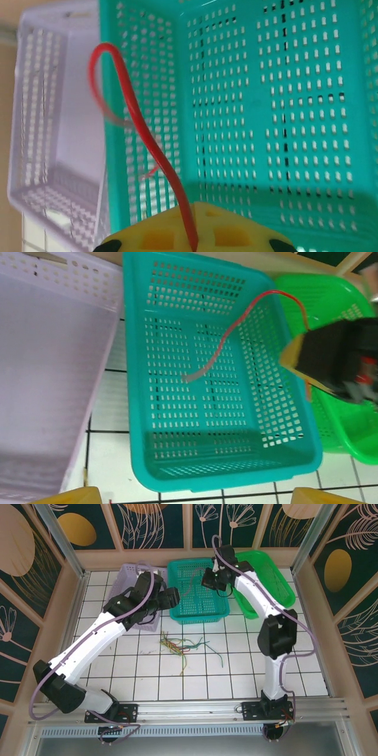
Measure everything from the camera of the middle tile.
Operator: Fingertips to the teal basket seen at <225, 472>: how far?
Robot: About 213 mm.
